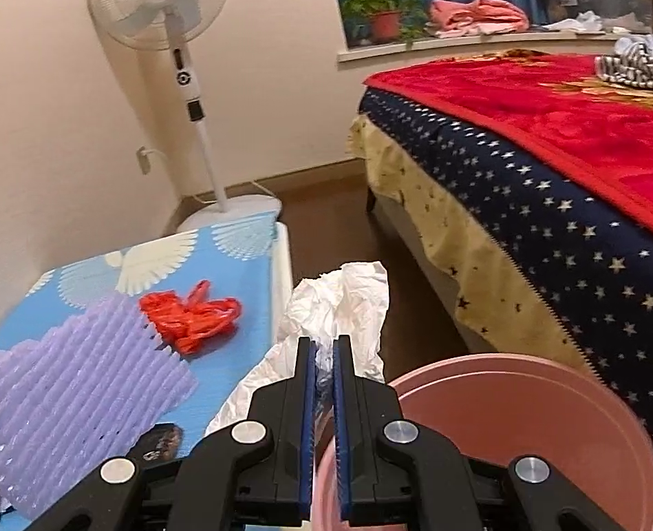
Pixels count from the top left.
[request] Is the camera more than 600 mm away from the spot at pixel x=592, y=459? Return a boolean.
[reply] False
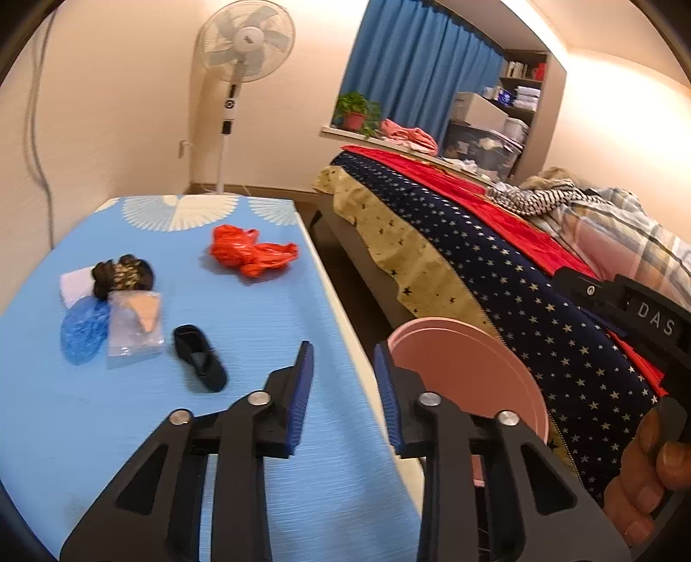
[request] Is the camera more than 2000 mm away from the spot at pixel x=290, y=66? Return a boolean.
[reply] False
